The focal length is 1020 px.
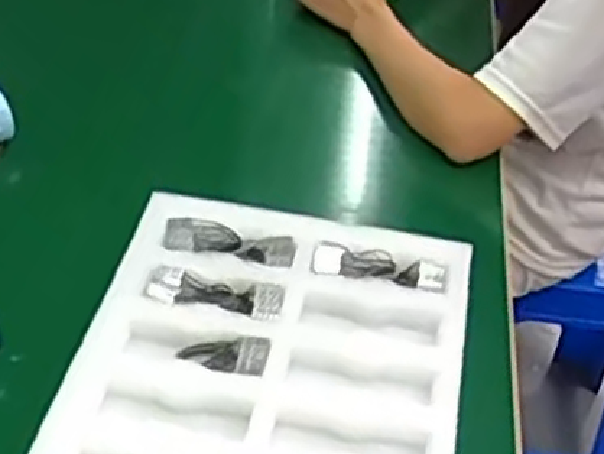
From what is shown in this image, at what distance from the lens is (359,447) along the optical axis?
0.72 meters

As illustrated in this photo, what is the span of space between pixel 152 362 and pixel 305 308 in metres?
0.14

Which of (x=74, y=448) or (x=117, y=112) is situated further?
(x=117, y=112)

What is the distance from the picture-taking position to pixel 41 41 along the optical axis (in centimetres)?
144.1

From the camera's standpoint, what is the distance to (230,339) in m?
0.77

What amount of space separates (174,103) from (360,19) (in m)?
0.40

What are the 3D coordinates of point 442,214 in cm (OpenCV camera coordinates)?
(14.6, -1.3, 104.7)

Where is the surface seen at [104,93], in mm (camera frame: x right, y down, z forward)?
(-282, -191, 1470)

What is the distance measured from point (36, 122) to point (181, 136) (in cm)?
21.5

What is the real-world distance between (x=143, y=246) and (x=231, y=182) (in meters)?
0.68

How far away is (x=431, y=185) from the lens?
103.8 cm

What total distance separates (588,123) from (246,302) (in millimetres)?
531

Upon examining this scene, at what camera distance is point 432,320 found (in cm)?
80.9

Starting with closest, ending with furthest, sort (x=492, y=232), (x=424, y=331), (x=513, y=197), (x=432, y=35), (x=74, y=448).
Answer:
(x=74, y=448)
(x=424, y=331)
(x=492, y=232)
(x=513, y=197)
(x=432, y=35)

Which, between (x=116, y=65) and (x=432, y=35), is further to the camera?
(x=432, y=35)

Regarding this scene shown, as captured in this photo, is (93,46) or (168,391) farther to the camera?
(93,46)

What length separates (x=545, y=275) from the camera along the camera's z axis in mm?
1277

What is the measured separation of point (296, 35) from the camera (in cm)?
136.8

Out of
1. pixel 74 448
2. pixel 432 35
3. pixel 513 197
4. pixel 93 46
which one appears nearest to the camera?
pixel 74 448

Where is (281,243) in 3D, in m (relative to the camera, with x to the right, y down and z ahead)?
(-0.017, 0.014, 0.859)

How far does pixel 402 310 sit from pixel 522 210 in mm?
463

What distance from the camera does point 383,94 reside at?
1.09m

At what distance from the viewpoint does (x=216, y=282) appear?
81.7 cm
